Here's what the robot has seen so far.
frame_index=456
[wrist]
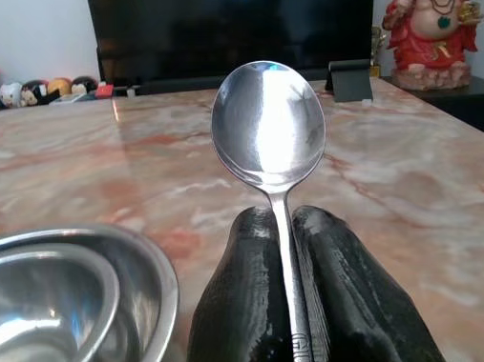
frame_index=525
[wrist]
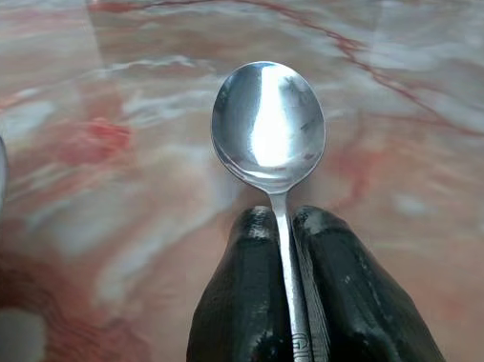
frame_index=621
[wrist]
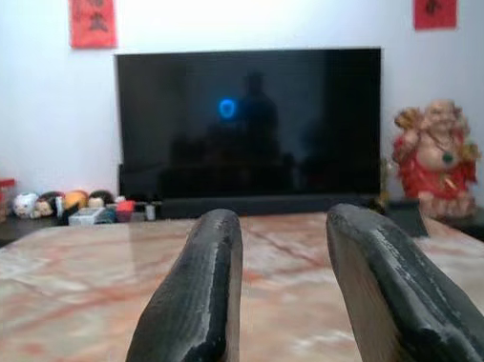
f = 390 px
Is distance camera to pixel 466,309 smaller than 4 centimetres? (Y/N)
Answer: N
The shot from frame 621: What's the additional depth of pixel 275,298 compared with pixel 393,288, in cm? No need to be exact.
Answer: ~40 centimetres
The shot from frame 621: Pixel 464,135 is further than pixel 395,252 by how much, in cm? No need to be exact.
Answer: ~139 centimetres
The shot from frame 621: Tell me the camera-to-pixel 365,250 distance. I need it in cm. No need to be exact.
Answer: ~7 centimetres
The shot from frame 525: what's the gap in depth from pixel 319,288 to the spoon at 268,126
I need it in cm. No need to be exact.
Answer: ~6 centimetres
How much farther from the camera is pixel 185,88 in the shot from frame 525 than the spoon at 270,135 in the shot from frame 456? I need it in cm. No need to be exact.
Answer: 11 centimetres
